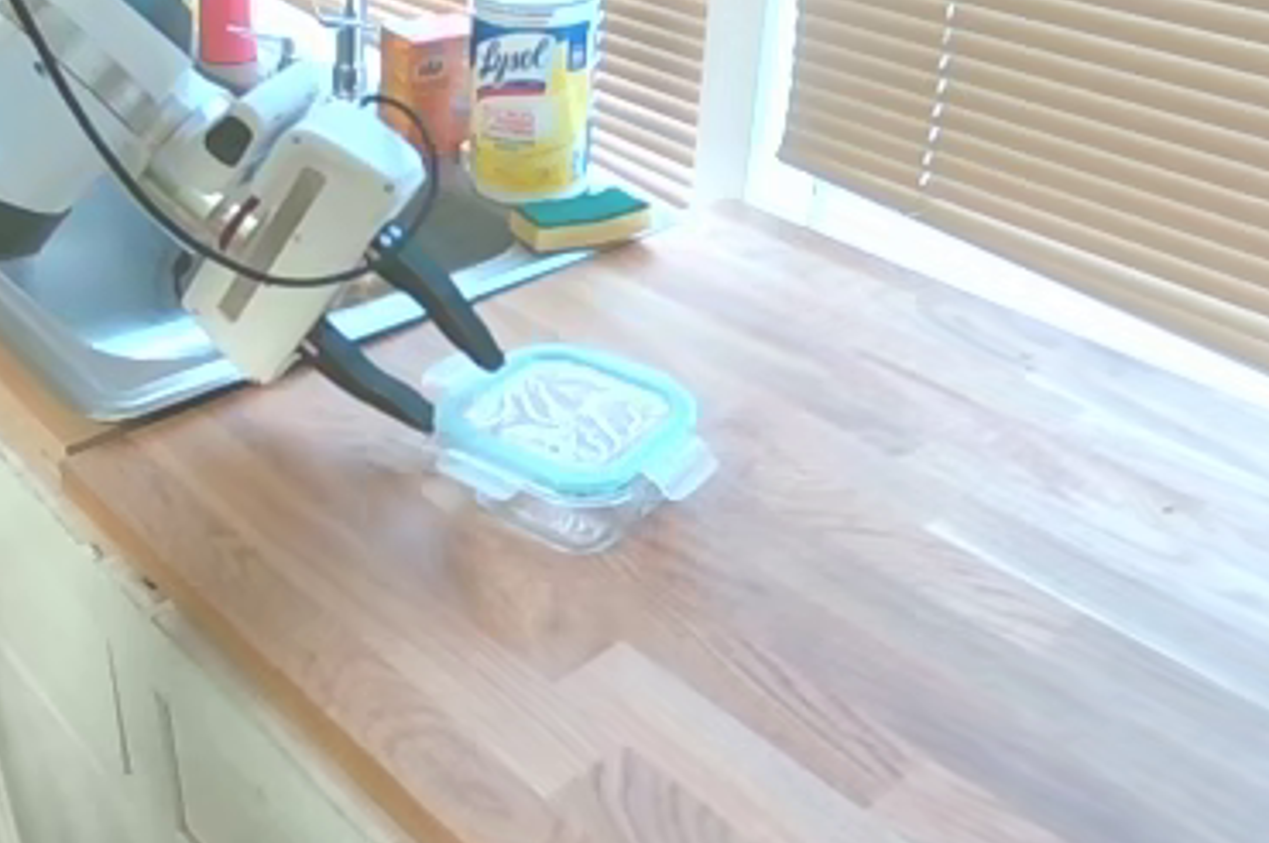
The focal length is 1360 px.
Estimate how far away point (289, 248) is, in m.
0.787
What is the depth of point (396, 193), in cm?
73.5
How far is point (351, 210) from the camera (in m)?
0.751
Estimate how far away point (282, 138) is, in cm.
73.6
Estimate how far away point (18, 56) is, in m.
0.673
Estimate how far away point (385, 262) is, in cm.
76.9
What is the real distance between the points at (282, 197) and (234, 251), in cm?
5.3
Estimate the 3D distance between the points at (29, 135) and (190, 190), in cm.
11.1
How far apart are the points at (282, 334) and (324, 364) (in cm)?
3.2
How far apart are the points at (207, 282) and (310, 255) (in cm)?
8.7
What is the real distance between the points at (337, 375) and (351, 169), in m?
0.153
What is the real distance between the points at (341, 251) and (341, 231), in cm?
1.4
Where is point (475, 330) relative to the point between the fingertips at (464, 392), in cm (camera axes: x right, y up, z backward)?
0.6, 3.6, 3.6
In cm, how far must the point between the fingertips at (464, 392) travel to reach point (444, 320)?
5.8
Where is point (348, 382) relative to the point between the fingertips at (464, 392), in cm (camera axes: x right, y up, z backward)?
-7.2, 0.6, -2.4
